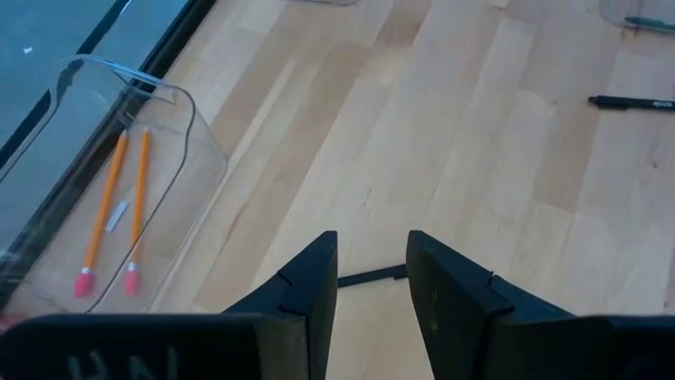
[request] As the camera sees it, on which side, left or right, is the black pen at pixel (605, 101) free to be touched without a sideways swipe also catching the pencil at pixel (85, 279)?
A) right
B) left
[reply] A
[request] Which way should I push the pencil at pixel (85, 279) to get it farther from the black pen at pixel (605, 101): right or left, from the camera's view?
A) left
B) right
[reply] A
